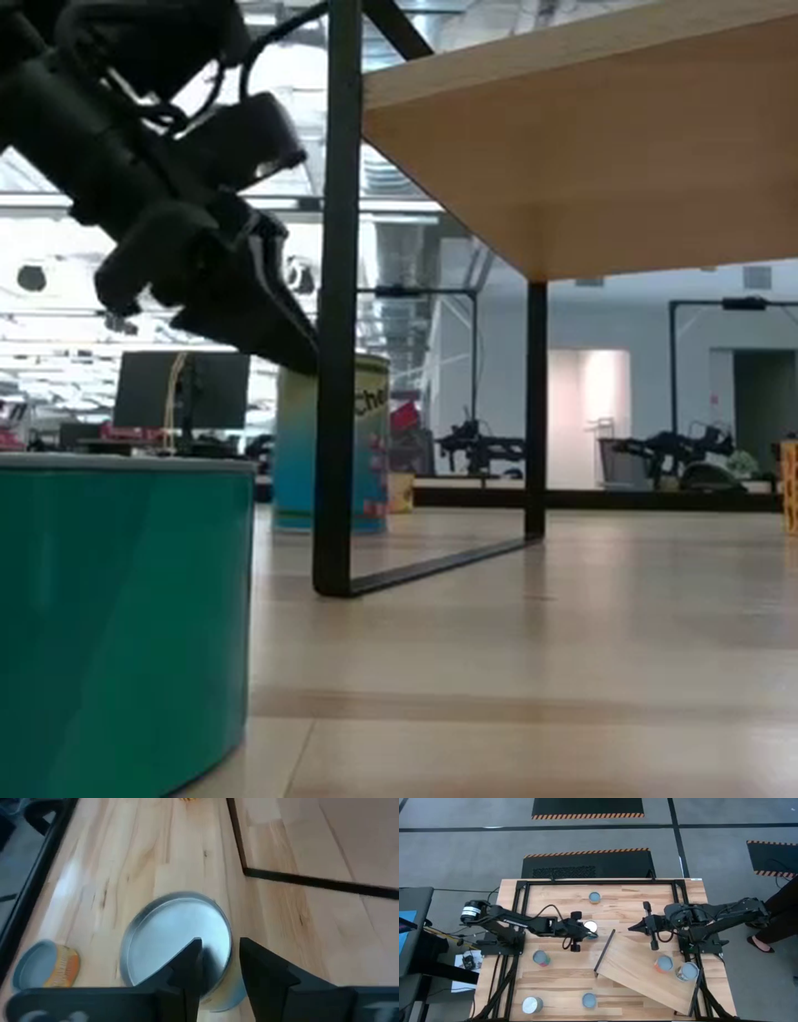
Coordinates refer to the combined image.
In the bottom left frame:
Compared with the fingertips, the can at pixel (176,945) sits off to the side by 2.4 cm to the left.
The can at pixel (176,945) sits 11.4 cm from the camera.
